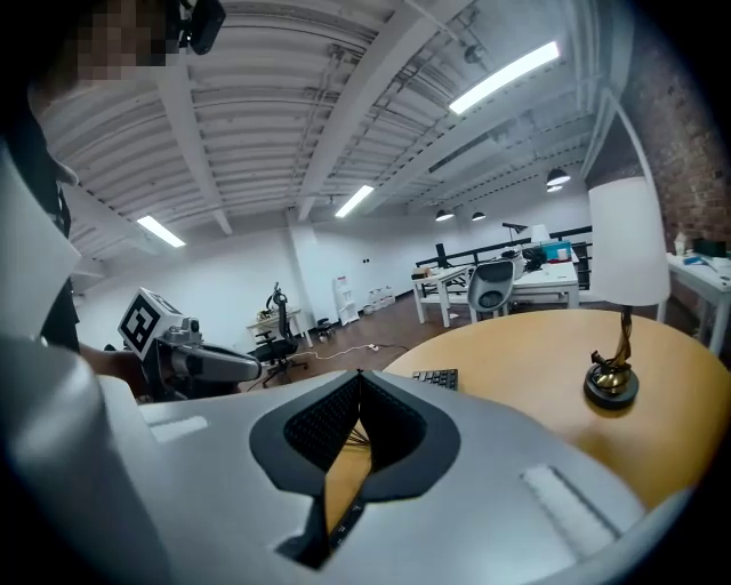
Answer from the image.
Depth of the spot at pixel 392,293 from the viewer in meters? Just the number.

5.12

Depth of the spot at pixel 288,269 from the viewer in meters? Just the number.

3.92

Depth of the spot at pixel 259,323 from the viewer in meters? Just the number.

2.67

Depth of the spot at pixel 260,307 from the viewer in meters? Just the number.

3.56

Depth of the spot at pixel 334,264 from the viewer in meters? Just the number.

4.50

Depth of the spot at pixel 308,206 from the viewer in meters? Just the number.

3.30

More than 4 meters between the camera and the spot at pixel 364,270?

yes

